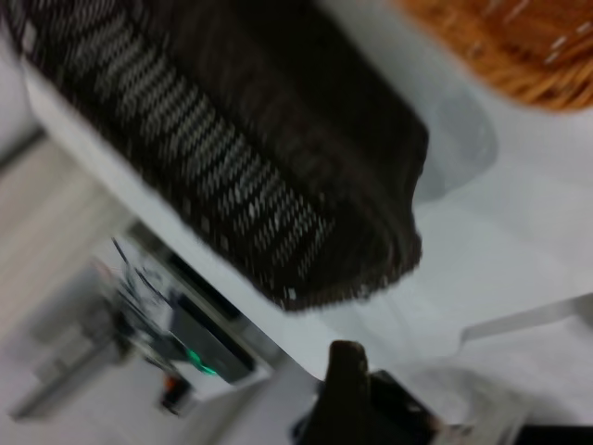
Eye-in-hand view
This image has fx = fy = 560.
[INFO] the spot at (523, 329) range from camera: 44.1 centimeters
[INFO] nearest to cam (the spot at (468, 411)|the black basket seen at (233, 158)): the black basket seen at (233, 158)
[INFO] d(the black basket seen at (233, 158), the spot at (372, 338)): 30.5 centimeters
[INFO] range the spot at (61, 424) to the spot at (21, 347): 39.3 centimeters
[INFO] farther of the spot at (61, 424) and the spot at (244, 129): the spot at (61, 424)
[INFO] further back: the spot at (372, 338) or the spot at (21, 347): the spot at (21, 347)
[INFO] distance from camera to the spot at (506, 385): 51.4 centimeters
